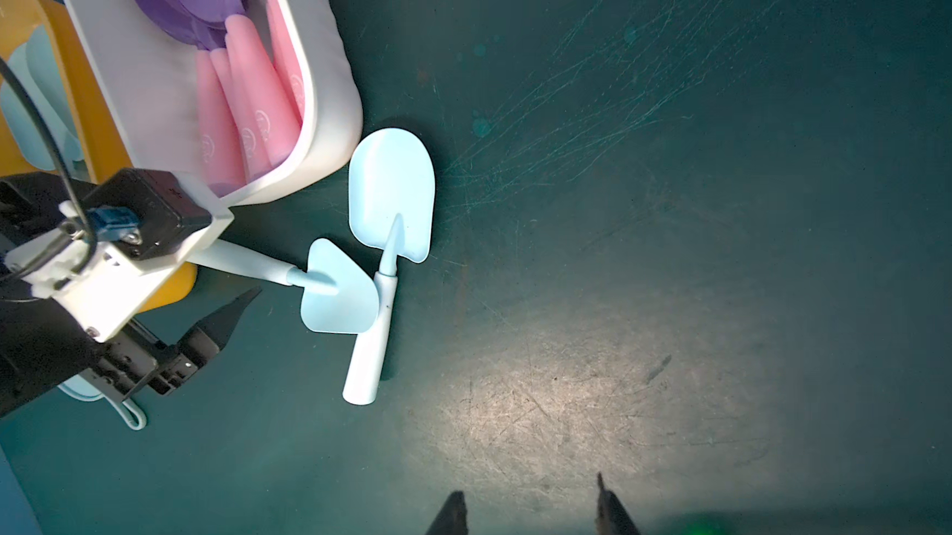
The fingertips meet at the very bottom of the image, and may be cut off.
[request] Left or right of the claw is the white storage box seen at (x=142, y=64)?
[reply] Left.
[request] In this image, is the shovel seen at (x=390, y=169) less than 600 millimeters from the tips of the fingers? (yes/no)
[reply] Yes.
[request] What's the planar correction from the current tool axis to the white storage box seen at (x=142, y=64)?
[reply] Left: 290 millimeters / up: 120 millimeters.
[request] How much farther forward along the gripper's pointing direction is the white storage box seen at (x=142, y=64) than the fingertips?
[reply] 260 millimeters.
